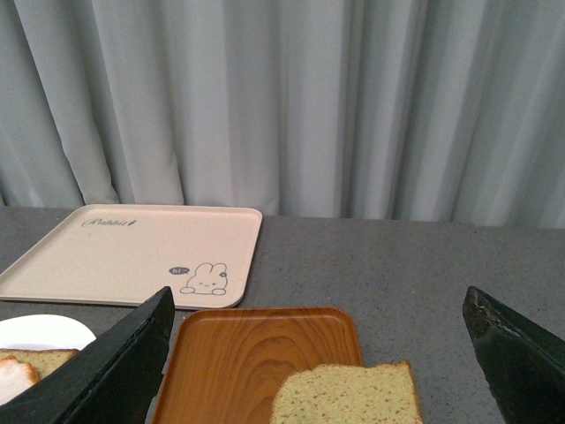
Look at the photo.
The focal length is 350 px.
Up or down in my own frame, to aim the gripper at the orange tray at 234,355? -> down
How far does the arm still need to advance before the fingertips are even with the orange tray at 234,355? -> 200 mm
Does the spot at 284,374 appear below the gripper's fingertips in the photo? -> yes
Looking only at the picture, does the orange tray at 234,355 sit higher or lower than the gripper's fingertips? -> lower
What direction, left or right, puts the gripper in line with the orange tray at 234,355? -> left
